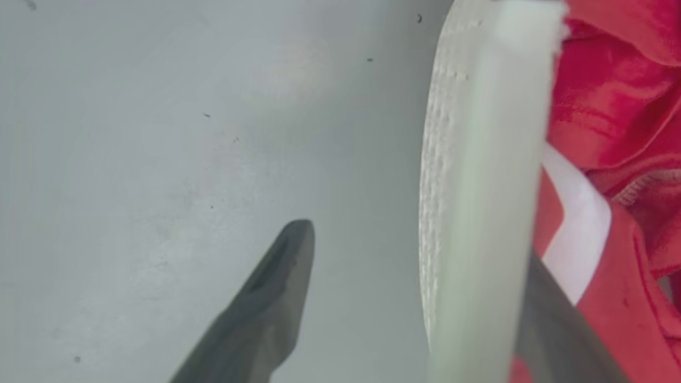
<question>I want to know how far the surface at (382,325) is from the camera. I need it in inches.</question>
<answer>10.2</answer>
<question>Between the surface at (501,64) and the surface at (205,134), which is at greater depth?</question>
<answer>surface at (205,134)</answer>
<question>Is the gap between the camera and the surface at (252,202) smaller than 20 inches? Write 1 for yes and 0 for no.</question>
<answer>1</answer>
